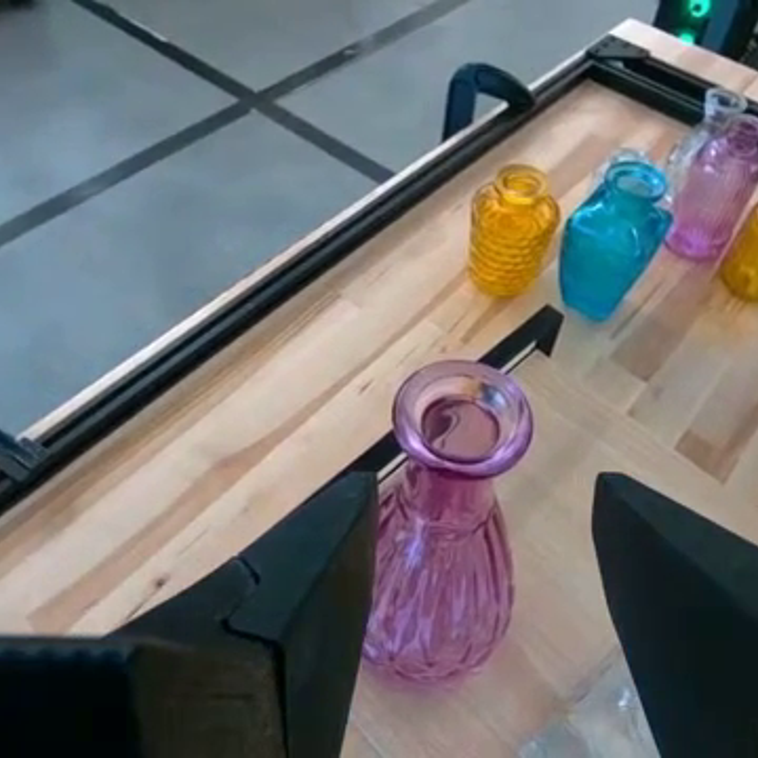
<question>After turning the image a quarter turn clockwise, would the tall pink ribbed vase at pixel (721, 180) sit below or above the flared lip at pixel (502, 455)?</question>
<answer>below</answer>
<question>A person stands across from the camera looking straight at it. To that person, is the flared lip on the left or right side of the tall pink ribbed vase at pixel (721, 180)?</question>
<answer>right</answer>
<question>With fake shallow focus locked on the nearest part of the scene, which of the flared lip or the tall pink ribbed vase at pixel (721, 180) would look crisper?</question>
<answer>the flared lip</answer>
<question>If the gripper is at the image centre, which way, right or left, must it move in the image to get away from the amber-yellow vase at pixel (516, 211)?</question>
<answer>left</answer>
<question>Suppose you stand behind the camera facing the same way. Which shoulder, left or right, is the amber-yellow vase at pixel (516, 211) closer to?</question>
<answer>right</answer>
